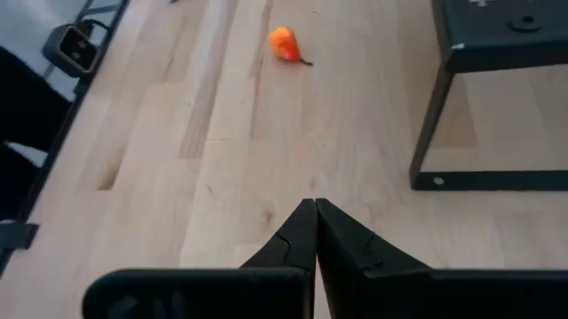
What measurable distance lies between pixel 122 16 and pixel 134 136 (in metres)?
0.238

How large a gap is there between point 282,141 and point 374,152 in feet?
0.261

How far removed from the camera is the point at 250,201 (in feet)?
0.783

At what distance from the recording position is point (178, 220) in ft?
0.808

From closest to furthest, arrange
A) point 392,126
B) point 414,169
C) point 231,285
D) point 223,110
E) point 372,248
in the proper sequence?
1. point 231,285
2. point 372,248
3. point 414,169
4. point 392,126
5. point 223,110

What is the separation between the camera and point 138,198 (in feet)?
0.876

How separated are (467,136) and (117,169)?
1.053 feet

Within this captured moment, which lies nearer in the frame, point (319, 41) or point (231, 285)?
point (231, 285)

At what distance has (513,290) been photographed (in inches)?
1.35

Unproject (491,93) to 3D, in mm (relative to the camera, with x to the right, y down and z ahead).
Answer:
(169, -56, 233)

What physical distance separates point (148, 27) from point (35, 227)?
10.99 inches

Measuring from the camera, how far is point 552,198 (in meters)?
0.189

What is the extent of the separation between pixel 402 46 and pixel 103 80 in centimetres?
35.8

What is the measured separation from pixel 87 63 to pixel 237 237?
0.310 m

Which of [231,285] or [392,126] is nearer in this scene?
[231,285]

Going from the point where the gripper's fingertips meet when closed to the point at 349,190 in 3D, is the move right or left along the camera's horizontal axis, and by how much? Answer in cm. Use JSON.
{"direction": "right", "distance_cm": 3.9}

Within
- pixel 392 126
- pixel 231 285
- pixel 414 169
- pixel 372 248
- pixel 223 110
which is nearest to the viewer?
pixel 231 285

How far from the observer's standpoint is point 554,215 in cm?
18.5

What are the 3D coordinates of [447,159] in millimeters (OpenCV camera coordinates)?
(124, -1, 217)

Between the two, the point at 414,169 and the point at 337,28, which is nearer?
the point at 414,169

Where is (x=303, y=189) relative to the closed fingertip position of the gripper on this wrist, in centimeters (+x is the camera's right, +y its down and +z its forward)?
(0.5, 0.4, 12.3)

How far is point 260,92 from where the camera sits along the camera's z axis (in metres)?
0.291

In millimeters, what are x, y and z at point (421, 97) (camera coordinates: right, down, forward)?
(117, -54, 246)

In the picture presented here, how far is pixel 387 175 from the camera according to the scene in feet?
0.730

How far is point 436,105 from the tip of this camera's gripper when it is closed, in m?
0.078

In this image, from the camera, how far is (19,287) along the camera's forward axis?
0.832 ft

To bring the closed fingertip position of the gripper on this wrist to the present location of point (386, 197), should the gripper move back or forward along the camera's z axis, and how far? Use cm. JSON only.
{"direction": "forward", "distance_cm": 10.6}
